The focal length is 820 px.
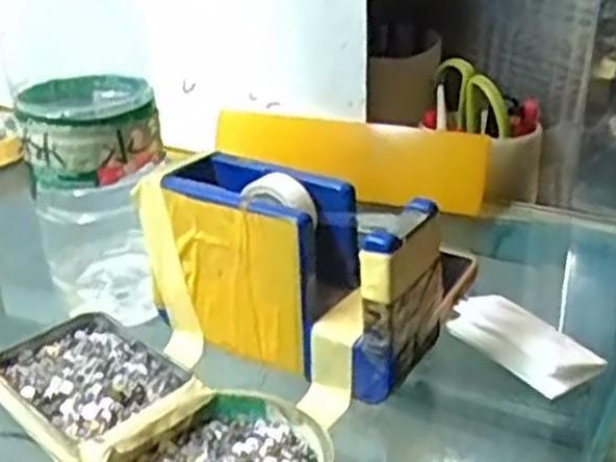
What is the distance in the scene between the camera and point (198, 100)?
61.2 cm

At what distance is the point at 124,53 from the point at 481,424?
382 millimetres

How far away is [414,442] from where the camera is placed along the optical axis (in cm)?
59.7

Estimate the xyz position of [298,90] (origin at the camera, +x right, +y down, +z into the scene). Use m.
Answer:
(-0.007, -0.096, 0.559)

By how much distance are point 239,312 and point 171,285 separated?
41 millimetres

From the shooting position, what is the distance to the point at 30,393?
13.84 inches

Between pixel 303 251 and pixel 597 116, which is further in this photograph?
pixel 597 116

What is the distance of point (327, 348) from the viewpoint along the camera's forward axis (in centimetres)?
34.9

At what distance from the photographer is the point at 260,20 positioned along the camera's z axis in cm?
54.9

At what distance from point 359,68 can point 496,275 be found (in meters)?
0.170

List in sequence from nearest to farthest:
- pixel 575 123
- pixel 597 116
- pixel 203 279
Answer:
pixel 203 279
pixel 575 123
pixel 597 116

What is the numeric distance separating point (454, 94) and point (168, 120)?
21.9 centimetres

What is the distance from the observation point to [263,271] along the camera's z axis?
0.350 metres

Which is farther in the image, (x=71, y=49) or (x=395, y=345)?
(x=71, y=49)

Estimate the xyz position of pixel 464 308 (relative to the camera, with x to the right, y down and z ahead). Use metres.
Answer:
(0.076, 0.038, 0.402)

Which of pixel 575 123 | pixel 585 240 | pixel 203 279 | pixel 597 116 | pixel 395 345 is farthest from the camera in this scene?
pixel 597 116

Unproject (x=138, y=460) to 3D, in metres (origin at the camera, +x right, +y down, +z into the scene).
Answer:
(-0.065, 0.088, 0.316)

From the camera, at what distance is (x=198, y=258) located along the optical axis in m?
0.371

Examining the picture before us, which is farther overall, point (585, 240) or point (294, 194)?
point (585, 240)

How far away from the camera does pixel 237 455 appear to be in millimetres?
313

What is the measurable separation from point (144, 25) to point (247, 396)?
36.3 cm

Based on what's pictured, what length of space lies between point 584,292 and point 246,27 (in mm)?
283

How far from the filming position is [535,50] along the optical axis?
1.850ft
